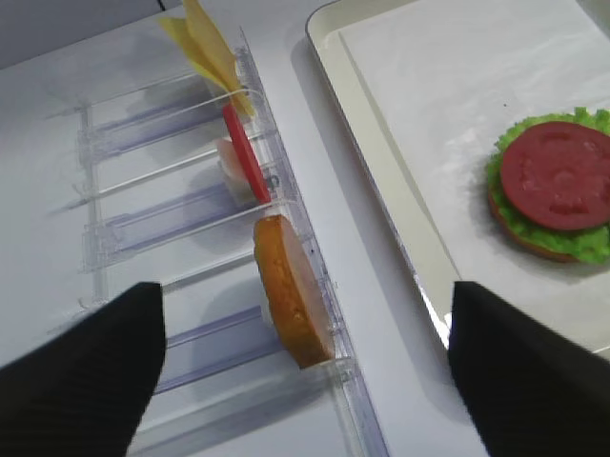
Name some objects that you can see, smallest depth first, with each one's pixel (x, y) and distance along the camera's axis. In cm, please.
brown bread bun: [299, 315], 24.2 cm
green lettuce leaf: [592, 245], 30.2 cm
brown bread bun: [545, 253], 31.4 cm
red tomato slice: [557, 174], 31.8 cm
red tomato slice: [242, 146], 32.1 cm
white tray: [435, 272], 33.2 cm
yellow cheese slice: [198, 36], 38.0 cm
white paper sheet: [447, 78], 40.7 cm

